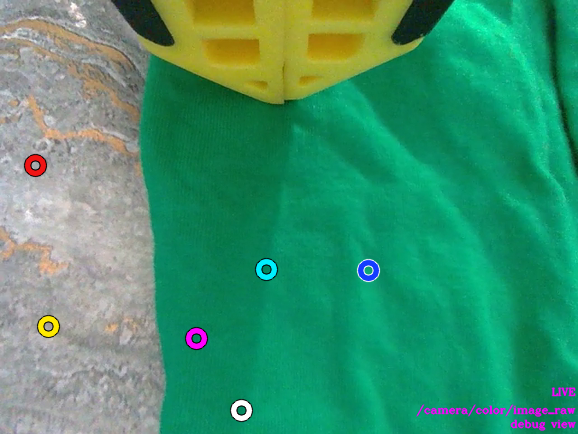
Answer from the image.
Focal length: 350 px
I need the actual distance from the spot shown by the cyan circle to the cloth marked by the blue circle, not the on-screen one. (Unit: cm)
Estimated: 2.8 centimetres.

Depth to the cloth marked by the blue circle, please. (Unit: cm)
9.6 centimetres, roughly.

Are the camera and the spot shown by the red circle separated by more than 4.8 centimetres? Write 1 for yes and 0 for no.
1

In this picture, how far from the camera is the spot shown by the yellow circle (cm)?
The depth is 8.0 centimetres.

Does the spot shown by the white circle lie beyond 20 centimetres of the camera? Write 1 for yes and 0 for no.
0

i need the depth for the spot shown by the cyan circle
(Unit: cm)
Depth: 8.9 centimetres.

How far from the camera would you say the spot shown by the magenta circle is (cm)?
Approximately 8.2 centimetres.

